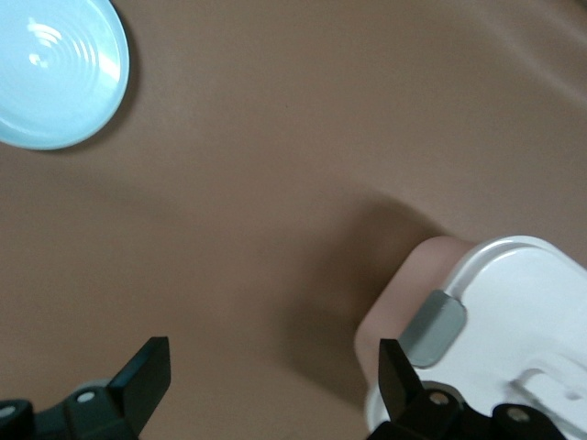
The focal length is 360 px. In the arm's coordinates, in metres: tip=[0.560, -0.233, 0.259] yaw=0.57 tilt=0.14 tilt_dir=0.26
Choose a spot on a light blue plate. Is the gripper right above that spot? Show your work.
Light blue plate: at (64, 48)
Where the gripper would land: (258, 248)
Gap right in the image ≈ -0.190 m
Gap up in the image ≈ 0.219 m
Image right, in the arm's axes = (cos(yaw), sin(yaw)) = (cos(0.57), sin(0.57)) = (0.842, 0.540)
Image up, in the arm's axes = (-sin(yaw), cos(yaw)) = (-0.540, 0.842)
Move = gap right × image right + gap up × image up = -0.190 × (0.842, 0.540) + 0.219 × (-0.540, 0.842) = (-0.278, 0.082) m
Goal = tip + move = (0.560, -0.233) + (-0.278, 0.082) = (0.282, -0.151) m
Distance to move = √((-0.278)² + 0.082²) = 0.290 m
Lined up (within 0.02 m)? 0.290 ≥ 0.02, so no
